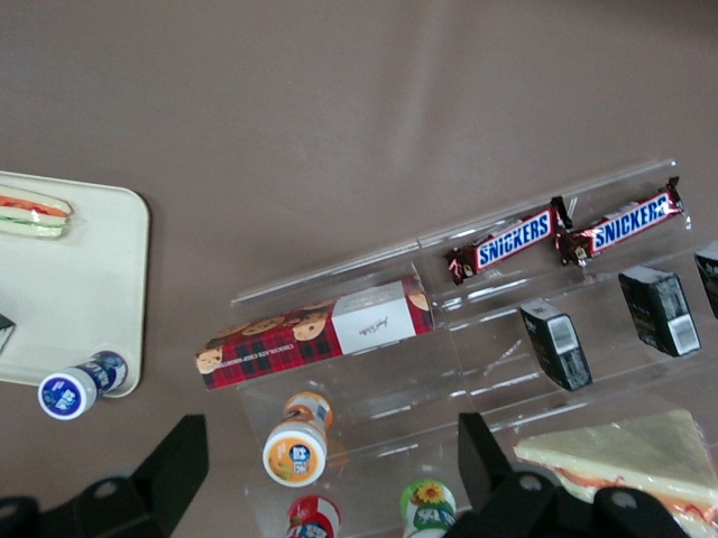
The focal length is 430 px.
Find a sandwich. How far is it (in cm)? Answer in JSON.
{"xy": [28, 213], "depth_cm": 52.6}
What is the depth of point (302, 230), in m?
0.52
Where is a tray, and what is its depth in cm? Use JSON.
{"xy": [73, 286], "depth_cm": 54.0}
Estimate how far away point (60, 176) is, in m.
0.52
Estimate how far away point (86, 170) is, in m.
0.52
